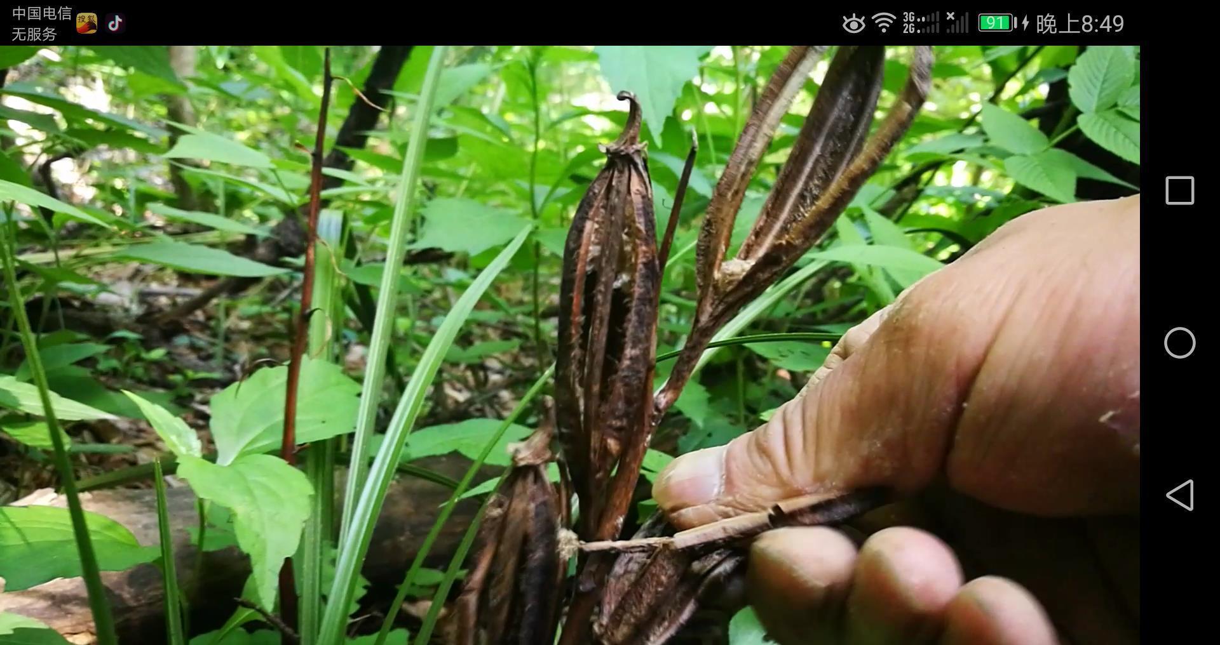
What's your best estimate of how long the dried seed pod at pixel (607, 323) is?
around 8.4 centimetres
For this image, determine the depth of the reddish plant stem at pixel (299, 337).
around 21.1 centimetres
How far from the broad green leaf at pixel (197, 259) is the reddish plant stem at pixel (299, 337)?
around 8.1 centimetres
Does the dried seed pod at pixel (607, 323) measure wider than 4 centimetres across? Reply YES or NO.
NO
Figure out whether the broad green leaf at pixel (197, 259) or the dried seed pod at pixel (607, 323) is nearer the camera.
the dried seed pod
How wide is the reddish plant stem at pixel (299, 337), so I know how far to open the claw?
around 0.3 centimetres
